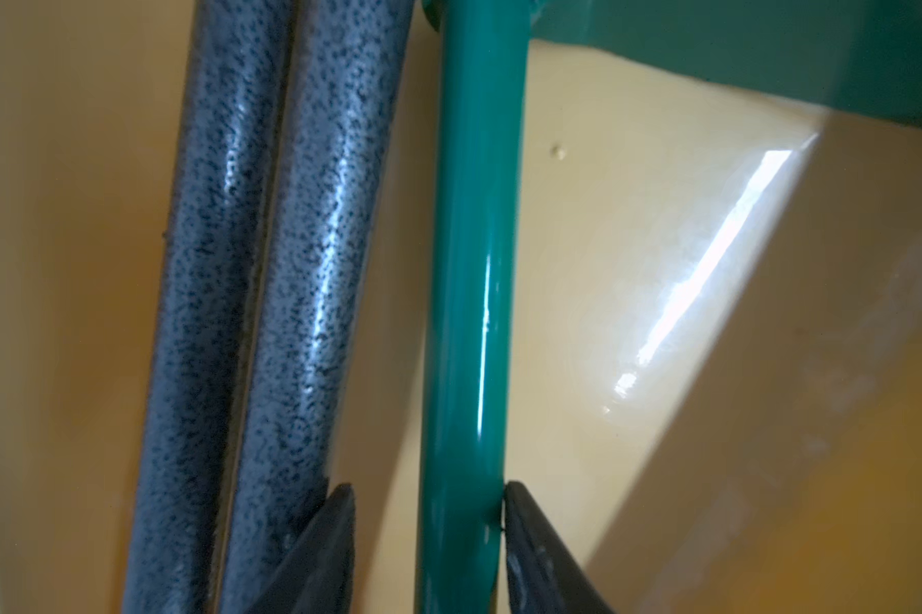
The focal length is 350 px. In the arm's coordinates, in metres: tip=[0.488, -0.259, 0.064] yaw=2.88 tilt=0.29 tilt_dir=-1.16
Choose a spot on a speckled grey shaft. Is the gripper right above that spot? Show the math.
Speckled grey shaft: pixel (242, 30)
Going straight down, the gripper lands at: (430, 500)
Gap right in the picture ≈ -0.040 m
Gap up in the picture ≈ 0.108 m
Picture right, in the arm's axes = (cos(yaw), sin(yaw)) = (cos(2.88), sin(2.88)) = (-0.966, 0.259)
Picture up, in the arm's axes = (-sin(yaw), cos(yaw)) = (-0.259, -0.966)
Move = gap right * picture right + gap up * picture up = -0.040 * (-0.966, 0.259) + 0.108 * (-0.259, -0.966) = (0.011, -0.115) m
Target = tip + move = (0.488, -0.259) + (0.011, -0.115) = (0.499, -0.374) m
Length of the move = sqrt(0.011^2 + (-0.115)^2) = 0.116 m
Lined up (within 0.02 m)? 0.116 >= 0.02, so no
